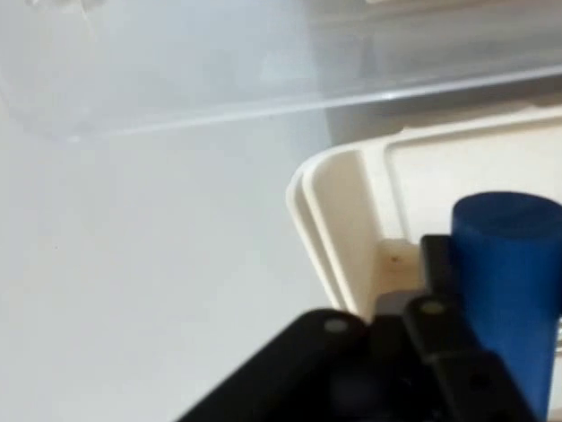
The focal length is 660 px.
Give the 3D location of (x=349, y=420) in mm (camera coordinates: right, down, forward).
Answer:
(12, 38, 118)

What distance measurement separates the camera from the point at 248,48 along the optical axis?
1.064 ft

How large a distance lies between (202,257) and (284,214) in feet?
0.194

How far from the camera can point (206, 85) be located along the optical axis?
13.34 inches

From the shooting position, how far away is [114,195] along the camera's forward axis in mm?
382

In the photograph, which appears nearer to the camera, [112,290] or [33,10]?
[33,10]

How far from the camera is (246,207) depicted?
1.218 ft

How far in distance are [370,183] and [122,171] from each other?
0.137m

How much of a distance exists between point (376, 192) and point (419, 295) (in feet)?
0.677

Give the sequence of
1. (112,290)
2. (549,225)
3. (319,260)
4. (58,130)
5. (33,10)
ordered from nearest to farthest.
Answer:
(549,225)
(319,260)
(33,10)
(58,130)
(112,290)

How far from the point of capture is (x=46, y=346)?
0.453 m

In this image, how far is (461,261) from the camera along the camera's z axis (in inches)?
6.15

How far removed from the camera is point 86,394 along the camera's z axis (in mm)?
471

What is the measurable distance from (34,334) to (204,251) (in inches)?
5.37

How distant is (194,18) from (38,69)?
8.6 centimetres

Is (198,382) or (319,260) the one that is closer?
(319,260)

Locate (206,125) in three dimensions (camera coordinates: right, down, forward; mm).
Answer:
(-37, -44, 350)

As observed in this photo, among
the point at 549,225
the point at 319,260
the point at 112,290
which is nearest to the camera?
the point at 549,225

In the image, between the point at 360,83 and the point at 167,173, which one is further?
the point at 167,173

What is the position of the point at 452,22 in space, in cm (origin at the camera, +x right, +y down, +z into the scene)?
(7.9, -8.7, 29.8)

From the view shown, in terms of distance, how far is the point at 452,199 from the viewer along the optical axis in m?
0.332

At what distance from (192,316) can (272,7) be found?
0.652 feet

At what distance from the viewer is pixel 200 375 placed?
0.445m
